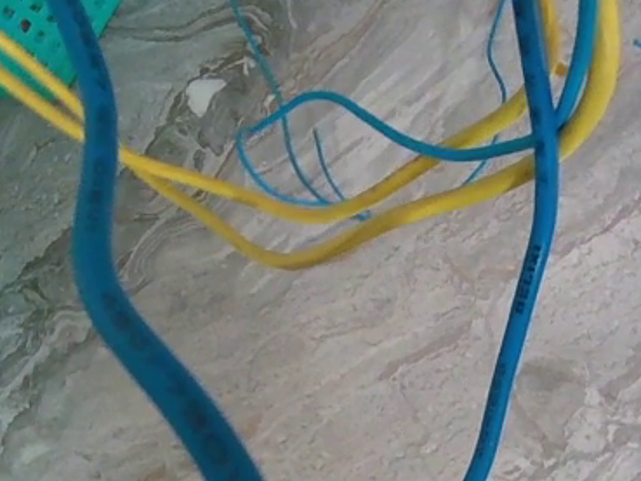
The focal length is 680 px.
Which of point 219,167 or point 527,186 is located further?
point 219,167

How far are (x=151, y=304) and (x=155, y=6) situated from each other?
0.519 ft

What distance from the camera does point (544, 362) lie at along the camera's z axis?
0.904 feet

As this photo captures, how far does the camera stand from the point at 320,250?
312 mm

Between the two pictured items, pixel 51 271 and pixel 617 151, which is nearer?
pixel 617 151

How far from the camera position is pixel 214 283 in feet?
1.078

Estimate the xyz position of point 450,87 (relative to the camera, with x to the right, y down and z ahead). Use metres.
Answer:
(0.059, -0.068, 0.313)

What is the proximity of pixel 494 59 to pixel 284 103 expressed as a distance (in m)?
0.100

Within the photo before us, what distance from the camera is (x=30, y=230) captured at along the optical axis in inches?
14.48

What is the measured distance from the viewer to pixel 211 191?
33.2 centimetres

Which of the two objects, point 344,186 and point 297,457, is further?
point 344,186

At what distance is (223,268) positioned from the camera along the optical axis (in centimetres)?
32.9

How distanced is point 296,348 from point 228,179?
0.295ft

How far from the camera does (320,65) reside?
33.5 centimetres

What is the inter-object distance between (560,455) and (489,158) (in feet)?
0.415

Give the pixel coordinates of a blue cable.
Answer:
[164,379]

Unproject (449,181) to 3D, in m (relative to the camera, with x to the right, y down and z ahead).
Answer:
(0.057, -0.026, 0.304)

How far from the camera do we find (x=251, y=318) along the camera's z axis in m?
0.319
